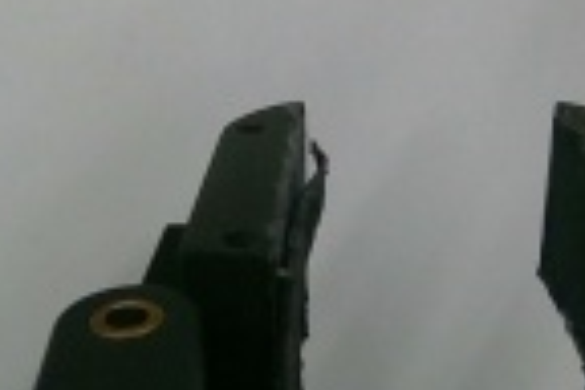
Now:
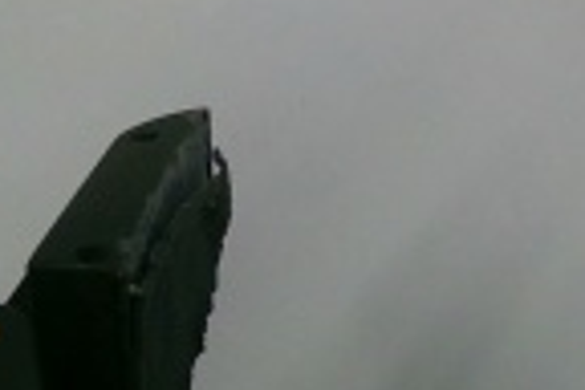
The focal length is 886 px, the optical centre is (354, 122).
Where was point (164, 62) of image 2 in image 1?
out of view
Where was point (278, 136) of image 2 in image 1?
[5, 285]
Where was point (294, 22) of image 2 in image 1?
[28, 140]
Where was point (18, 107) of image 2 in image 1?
out of view
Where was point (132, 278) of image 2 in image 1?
on the gripper
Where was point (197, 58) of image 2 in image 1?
out of view
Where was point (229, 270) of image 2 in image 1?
out of view
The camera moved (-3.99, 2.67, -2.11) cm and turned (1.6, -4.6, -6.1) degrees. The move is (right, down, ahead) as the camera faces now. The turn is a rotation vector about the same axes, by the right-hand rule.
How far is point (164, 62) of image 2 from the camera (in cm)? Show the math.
In image 1: out of view, so can't triangulate
Depth ≈ 20.4 cm
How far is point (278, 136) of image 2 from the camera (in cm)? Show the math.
In image 1: (5, 285)
Lens distortion: small
Without the rotation = (5, 285) rotated by (-1.6, 4.6, 6.1) degrees = (67, 272)
Disparity in x = 67 - 278 = -211 px
Pixels from centre = 67 - 354 = -287 px
Depth = (focal length × move right - pixels from centre × move ahead) / disparity = (886 × (-3.99) - (-287) × (-2.11)) / (-211) = (-3535.14 - 605.57) / (-211) = -4140.71 / (-211) = 19.6 cm
